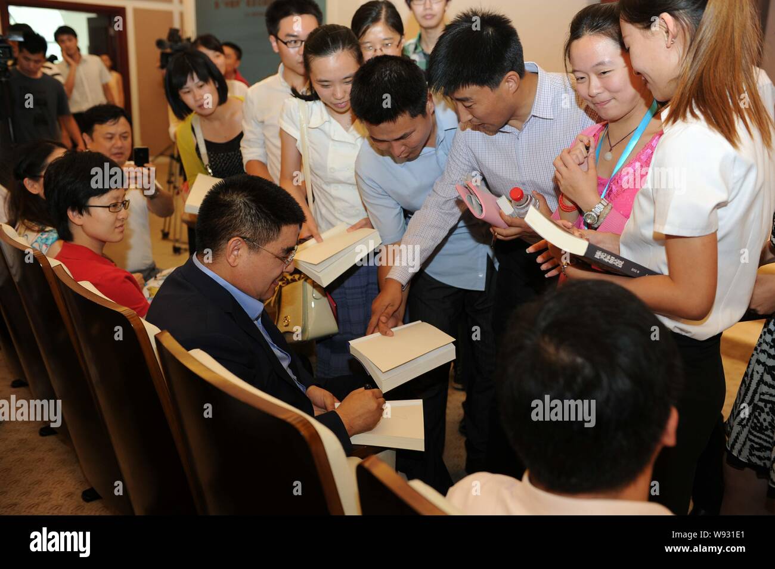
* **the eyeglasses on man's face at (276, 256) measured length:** 0.16 m
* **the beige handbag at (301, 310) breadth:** 0.24 m
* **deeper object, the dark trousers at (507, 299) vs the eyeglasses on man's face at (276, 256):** The dark trousers
